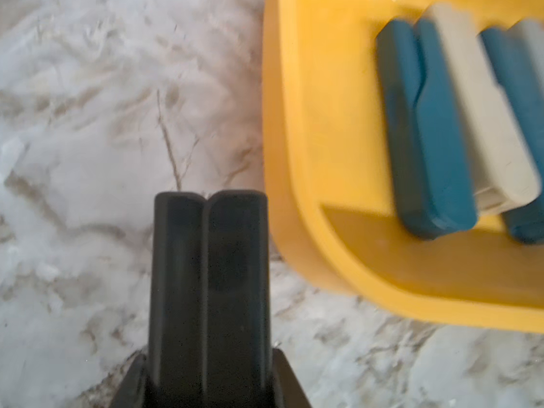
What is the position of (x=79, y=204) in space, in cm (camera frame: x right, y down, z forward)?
(-10.1, 0.1, 15.4)

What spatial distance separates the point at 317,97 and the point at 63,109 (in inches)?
6.25

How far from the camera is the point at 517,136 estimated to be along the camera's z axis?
0.762 ft

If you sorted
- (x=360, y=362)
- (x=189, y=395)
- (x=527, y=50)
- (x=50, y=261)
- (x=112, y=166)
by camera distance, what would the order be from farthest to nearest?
(x=527, y=50)
(x=360, y=362)
(x=112, y=166)
(x=50, y=261)
(x=189, y=395)

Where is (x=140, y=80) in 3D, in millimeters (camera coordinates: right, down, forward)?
(-81, -71, 185)

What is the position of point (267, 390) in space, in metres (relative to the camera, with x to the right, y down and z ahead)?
(-0.002, 0.041, 0.081)

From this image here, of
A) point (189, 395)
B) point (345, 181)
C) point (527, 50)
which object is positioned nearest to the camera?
point (189, 395)

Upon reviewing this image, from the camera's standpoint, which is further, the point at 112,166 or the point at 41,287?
the point at 112,166

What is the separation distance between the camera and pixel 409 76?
0.221m

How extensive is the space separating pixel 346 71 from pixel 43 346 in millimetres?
235

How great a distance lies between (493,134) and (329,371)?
16.2 cm

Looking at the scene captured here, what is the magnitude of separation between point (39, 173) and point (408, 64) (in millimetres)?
228

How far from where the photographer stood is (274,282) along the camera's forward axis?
0.184m

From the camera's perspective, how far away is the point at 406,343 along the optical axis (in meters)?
0.205

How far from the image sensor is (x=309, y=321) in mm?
187

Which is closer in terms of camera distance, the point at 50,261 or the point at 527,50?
the point at 50,261

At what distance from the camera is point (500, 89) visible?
240 millimetres

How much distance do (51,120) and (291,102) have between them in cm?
13.4

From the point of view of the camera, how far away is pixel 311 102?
219mm

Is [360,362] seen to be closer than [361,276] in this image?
No

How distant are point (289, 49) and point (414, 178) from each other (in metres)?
0.113

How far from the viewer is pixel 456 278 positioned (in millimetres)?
224

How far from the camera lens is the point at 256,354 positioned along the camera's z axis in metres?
0.072
